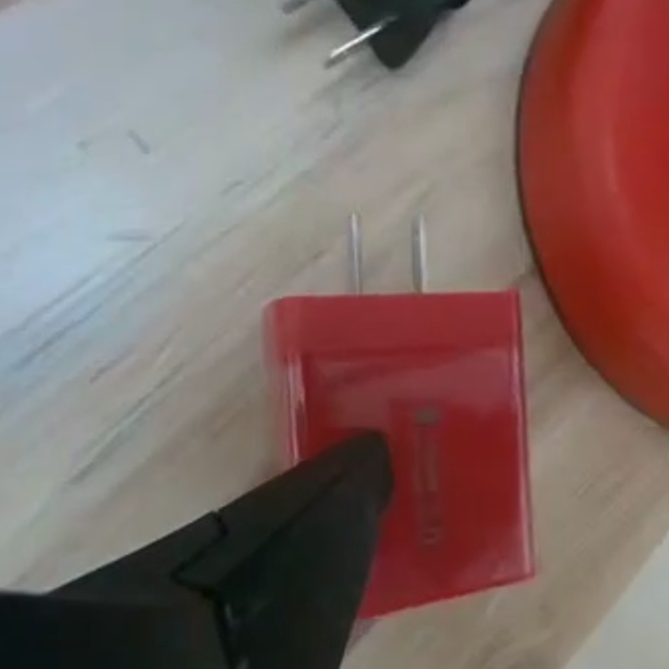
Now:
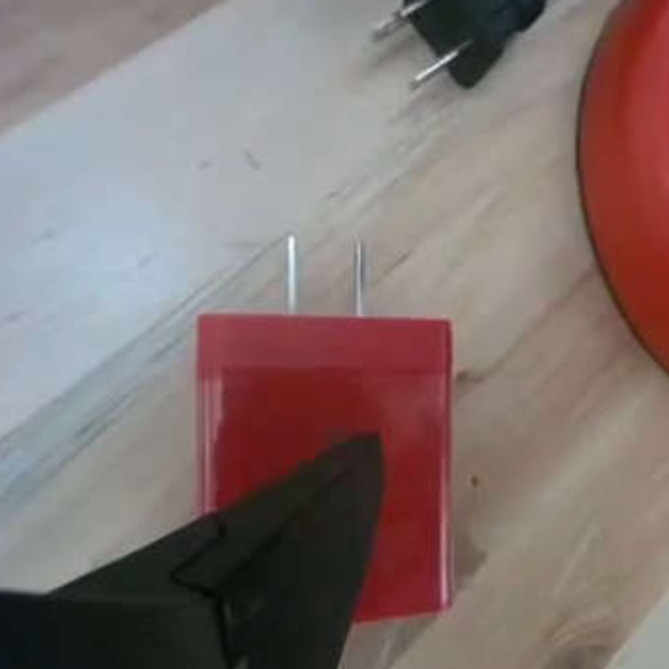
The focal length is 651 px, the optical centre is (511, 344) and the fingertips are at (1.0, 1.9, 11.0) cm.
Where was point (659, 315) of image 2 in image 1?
[603, 322]
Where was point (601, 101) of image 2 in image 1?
[542, 92]
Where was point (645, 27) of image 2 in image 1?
[591, 11]
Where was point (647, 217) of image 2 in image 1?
[590, 216]
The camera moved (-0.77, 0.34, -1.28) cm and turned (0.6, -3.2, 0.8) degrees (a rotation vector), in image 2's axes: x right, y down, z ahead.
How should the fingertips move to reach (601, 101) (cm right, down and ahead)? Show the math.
Match in image 1: (542, 92)
Lens distortion: small
Without the rotation = (542, 92) rotated by (-0.6, 3.2, -0.8) degrees = (575, 98)
Disparity in x = 575 - 601 = -26 px
Pixels from centre = 575 - 511 = 64 px
Depth = (focal length × move right - pixels from centre × move ahead) / disparity = (651 × (-0.77) - 64 × (-1.28)) / (-26) = (-501.27 - (-81.92)) / (-26) = -419.35 / (-26) = 16.1 cm
Right of the camera = (x - centre x) × depth / focal length = (601 - 511) × 16.1 / 651 = 2.2 cm
Down from the camera = (y - centre y) × depth / focal length = (101 - 344) × 16.1 / 651 = -6.0 cm
Offset = (right, down, depth) - fingertips = (2.2, -6.0, 16.1) - (1.0, 1.9, 11.0) = (1.2, -7.9, 5.1) cm
Is that point where the fingertips would close? no
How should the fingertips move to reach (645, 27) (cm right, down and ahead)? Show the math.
Match in image 1: (591, 11)
Lens distortion: small
Without the rotation = (591, 11) rotated by (-0.6, 3.2, -0.8) degrees = (623, 16)
Disparity in x = 623 - 645 = -22 px
Pixels from centre = 623 - 511 = 112 px
Depth = (focal length × move right - pixels from centre × move ahead) / disparity = (651 × (-0.77) - 112 × (-1.28)) / (-22) = (-501.27 - (-143.36)) / (-22) = -357.91 / (-22) = 16.3 cm
Right of the camera = (x - centre x) × depth / focal length = (645 - 511) × 16.3 / 651 = 3.4 cm
Down from the camera = (y - centre y) × depth / focal length = (27 - 344) × 16.3 / 651 = -7.9 cm
Offset = (right, down, depth) - fingertips = (3.4, -7.9, 16.3) - (1.0, 1.9, 11.0) = (2.4, -9.8, 5.3) cm
Is that point where the fingertips would close? no
